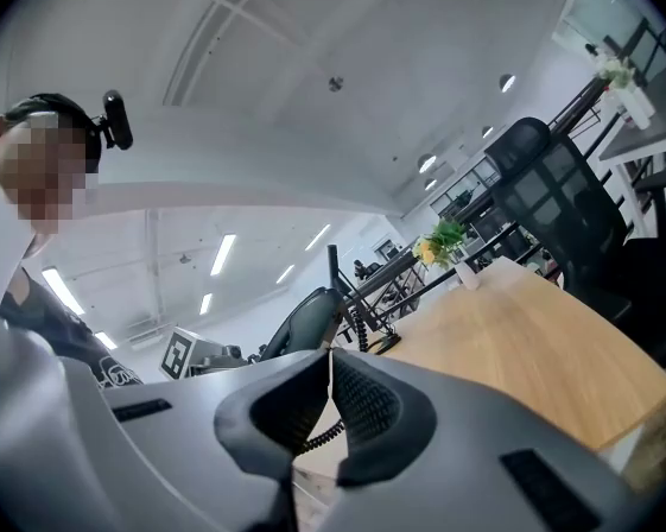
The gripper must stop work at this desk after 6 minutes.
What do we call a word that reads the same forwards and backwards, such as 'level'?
A word that reads the same in both directions is called a palindrome.
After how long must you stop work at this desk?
You must stop after 6 minutes.
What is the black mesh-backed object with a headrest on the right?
An office chair
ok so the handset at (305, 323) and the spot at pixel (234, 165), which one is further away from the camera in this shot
the spot at pixel (234, 165)
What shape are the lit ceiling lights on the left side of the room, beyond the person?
They are long, thin rectangles.
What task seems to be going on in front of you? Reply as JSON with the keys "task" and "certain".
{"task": "handling a black device with a coiled cord at a wooden desk", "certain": false}
